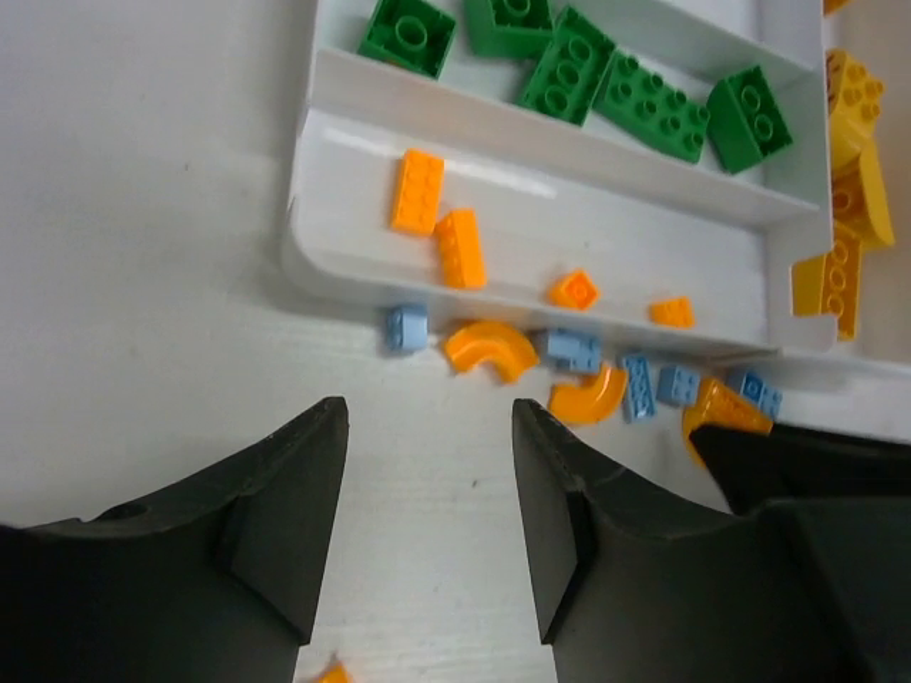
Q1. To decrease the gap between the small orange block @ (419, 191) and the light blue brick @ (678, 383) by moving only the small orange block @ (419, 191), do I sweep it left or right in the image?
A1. right

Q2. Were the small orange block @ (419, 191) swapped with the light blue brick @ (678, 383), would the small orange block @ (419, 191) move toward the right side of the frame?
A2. yes

